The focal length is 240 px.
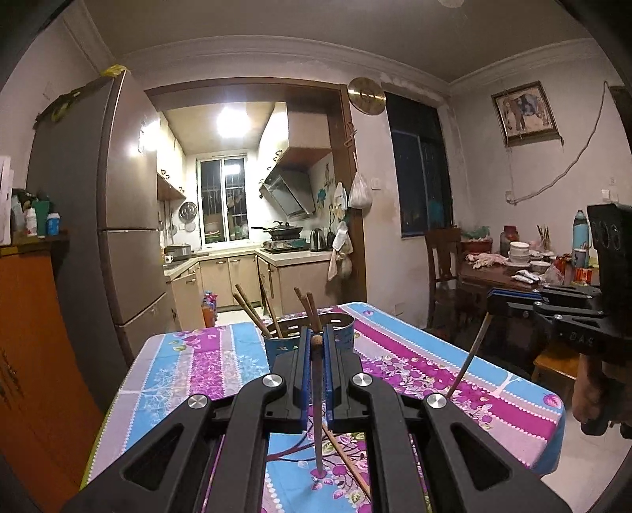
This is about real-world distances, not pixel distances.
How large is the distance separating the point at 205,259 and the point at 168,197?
1.046 metres

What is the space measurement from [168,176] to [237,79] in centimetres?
128.4

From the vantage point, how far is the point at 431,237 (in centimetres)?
191.4

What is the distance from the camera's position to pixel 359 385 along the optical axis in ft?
0.251

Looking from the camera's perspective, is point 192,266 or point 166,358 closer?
point 166,358

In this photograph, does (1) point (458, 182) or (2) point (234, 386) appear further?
(1) point (458, 182)

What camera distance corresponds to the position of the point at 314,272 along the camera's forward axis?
1903 millimetres

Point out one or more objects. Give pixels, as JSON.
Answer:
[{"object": "thin brown wooden chopstick", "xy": [317, 410]}]

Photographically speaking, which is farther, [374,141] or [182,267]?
[182,267]

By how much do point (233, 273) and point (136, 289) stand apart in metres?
2.305

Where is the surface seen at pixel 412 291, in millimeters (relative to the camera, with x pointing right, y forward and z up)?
(823, 1935, -195)

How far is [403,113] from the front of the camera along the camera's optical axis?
5.952 feet

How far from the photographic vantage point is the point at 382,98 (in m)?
1.579

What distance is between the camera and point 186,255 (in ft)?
9.201

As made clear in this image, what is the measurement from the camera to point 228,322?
2777mm

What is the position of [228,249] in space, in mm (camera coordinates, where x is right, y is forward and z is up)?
(-1225, 3285, 275)

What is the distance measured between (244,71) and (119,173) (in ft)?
3.916

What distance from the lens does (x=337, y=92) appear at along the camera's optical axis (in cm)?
150.0
